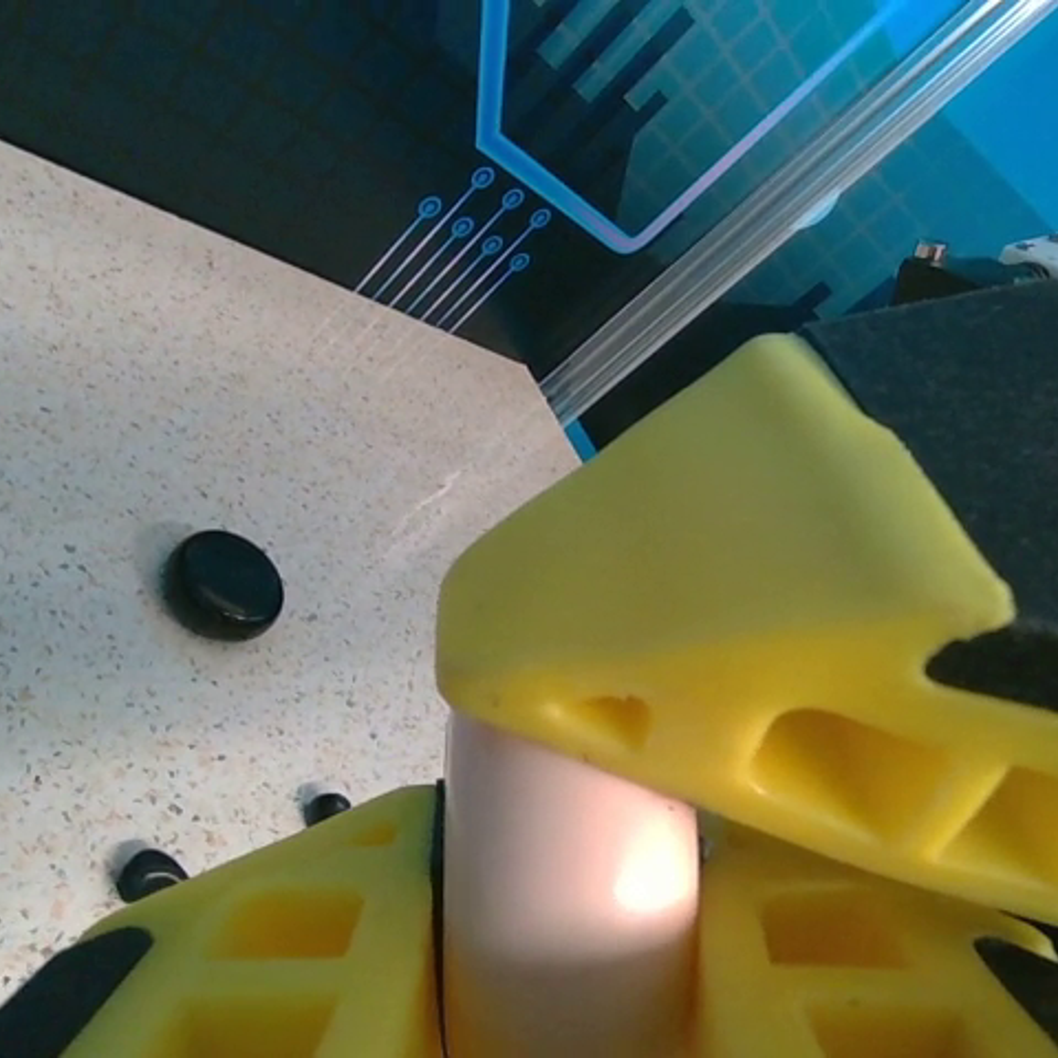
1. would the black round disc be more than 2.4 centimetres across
Yes.
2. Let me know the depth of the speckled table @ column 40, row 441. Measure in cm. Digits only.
33.7
